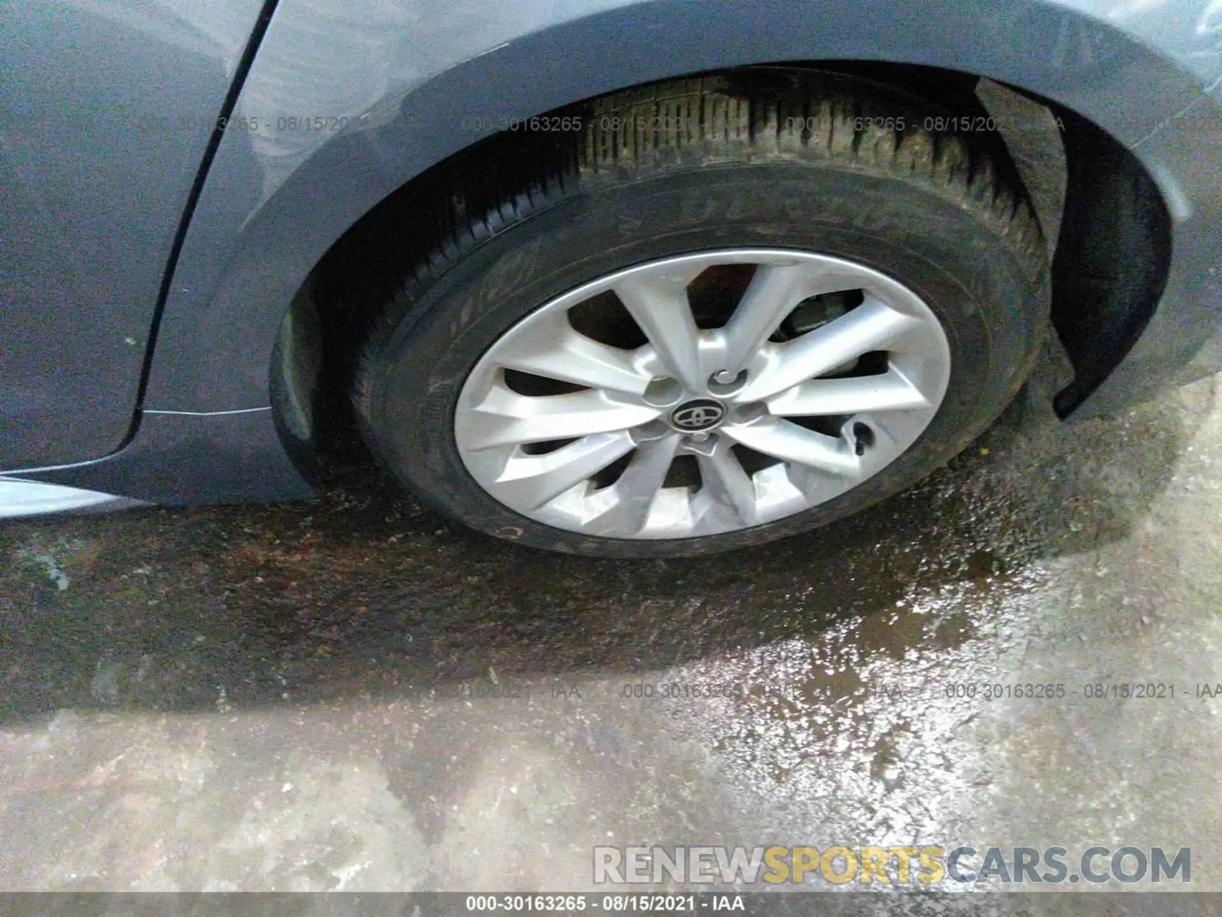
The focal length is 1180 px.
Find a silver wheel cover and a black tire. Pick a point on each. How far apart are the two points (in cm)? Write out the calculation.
Silver wheel cover: at (704, 398), depth ≈ 106.2 cm
Black tire: at (692, 207), depth ≈ 89.8 cm
Gap in the image plane ≈ 14.0 cm
Depth gap = 106.2 − 89.8 = 16.4 cm
Straight-line distance = √(gap in the image plane² + depth gap²) = √(14.0² + 16.4²) = 21.6 cm
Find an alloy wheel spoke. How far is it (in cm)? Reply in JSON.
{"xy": [547, 417], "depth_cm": 107.0}
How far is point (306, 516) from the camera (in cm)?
132.0
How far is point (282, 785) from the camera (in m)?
1.162
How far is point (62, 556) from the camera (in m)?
1.304
